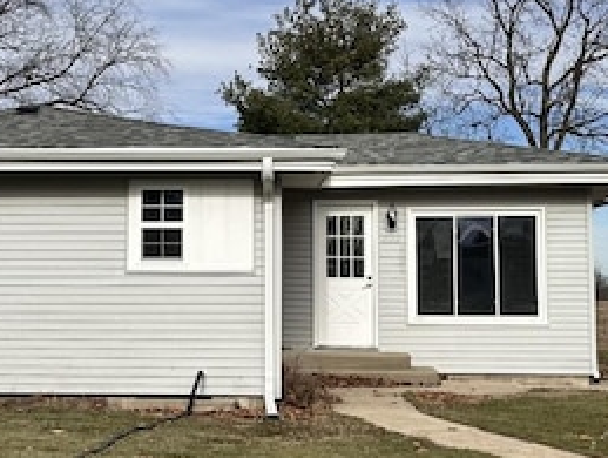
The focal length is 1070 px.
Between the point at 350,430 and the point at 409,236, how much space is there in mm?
5014

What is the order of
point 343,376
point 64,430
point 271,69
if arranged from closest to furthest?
point 64,430, point 343,376, point 271,69

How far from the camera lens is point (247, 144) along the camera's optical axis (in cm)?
1132

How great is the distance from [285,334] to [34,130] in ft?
14.7

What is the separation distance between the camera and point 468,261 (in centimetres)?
1450

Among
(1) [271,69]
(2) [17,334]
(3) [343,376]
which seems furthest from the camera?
(1) [271,69]

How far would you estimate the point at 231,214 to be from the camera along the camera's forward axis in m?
11.2

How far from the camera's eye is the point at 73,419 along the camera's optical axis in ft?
33.0

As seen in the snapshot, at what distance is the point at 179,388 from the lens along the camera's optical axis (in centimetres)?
1109

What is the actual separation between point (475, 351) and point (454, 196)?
6.69ft

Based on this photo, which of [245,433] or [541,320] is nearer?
[245,433]

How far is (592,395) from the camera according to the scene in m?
13.2

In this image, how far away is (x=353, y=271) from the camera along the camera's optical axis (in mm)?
14583

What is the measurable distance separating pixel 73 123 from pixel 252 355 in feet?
13.4

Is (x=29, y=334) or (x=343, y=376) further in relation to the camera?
(x=343, y=376)

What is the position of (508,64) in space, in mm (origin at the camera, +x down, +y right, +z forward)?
(-4921, 6004, 33035)

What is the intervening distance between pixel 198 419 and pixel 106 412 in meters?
0.96

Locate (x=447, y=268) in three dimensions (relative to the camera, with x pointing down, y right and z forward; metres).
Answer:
(0.52, 1.85, 14.52)

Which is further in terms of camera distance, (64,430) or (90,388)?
(90,388)

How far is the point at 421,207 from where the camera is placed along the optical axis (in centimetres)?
1455

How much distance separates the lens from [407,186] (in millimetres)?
14345

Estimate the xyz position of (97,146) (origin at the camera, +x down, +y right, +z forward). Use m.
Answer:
(-0.85, -2.14, 10.93)

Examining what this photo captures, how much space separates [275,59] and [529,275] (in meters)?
20.3
